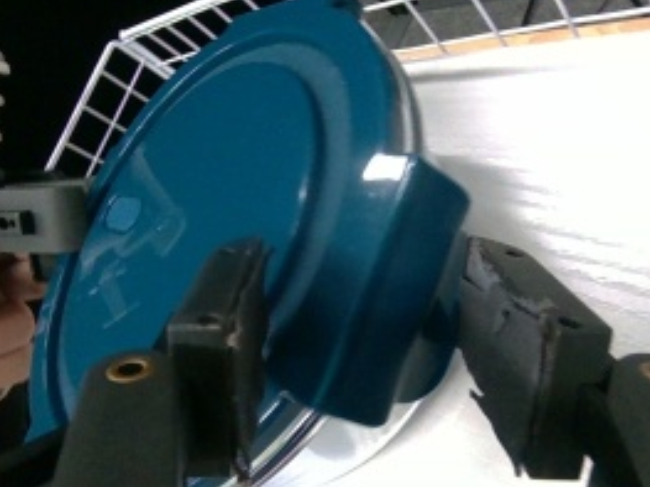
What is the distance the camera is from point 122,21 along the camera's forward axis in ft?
3.674

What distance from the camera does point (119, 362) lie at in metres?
0.067

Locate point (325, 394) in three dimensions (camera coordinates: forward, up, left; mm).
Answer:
(91, -26, 0)

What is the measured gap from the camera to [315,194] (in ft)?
0.347

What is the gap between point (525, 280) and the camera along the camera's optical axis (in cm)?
8.4

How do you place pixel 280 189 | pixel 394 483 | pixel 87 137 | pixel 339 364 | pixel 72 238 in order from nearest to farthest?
1. pixel 339 364
2. pixel 280 189
3. pixel 72 238
4. pixel 394 483
5. pixel 87 137

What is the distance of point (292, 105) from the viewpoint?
130 millimetres

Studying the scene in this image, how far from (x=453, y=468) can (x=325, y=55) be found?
11.46 inches

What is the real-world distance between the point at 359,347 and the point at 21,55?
113.8cm

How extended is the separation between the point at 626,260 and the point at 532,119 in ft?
0.438

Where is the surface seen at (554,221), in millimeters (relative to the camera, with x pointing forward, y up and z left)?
(352, 14, -149)

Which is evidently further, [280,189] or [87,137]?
[87,137]

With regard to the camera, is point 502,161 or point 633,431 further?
point 502,161

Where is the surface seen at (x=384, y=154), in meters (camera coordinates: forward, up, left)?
(0.097, 0.016, -0.011)

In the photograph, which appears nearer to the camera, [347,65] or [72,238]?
[347,65]

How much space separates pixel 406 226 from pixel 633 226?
0.283 m

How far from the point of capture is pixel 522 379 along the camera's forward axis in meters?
0.076

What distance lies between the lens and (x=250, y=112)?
0.495 ft

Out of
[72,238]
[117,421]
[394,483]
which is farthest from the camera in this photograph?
[394,483]

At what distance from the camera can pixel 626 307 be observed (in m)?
0.301

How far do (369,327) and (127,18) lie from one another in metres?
1.220

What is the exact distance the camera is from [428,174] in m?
0.094

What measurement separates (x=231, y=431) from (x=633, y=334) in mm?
286
